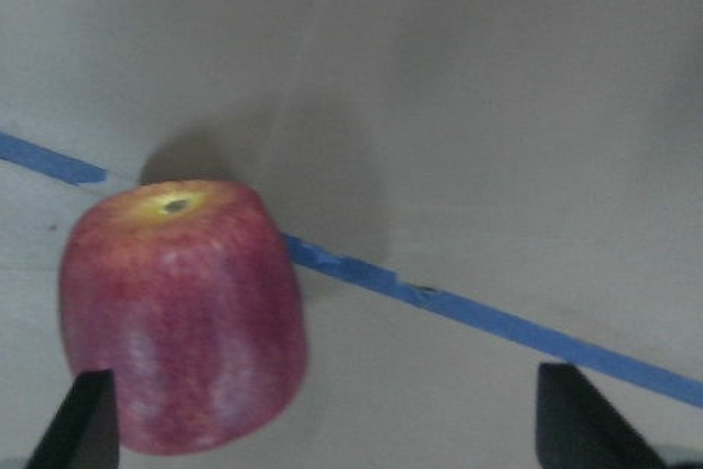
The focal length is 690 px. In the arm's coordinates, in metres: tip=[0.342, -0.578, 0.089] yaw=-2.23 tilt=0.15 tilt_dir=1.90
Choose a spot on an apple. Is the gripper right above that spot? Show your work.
Apple: pixel (181, 300)
Where the gripper would land: (327, 242)
Error right in the image ≈ -0.040 m
Error up in the image ≈ 0.006 m (as if seen from straight overhead; perspective puts the point's pixel below the landing spot)
Image right, in the arm's axes = (cos(yaw), sin(yaw)) = (cos(-2.23), sin(-2.23)) = (-0.612, -0.790)
Image up, in the arm's axes = (-sin(yaw), cos(yaw)) = (0.790, -0.612)
Move = error right × image right + error up × image up = -0.040 × (-0.612, -0.790) + 0.006 × (0.790, -0.612) = (0.029, 0.028) m
Goal = tip + move = (0.342, -0.578) + (0.029, 0.028) = (0.371, -0.550) m
Distance to move = √(0.029² + 0.028²) = 0.040 m
Lined up (within 0.02 m)? 0.040 ≥ 0.02, so no
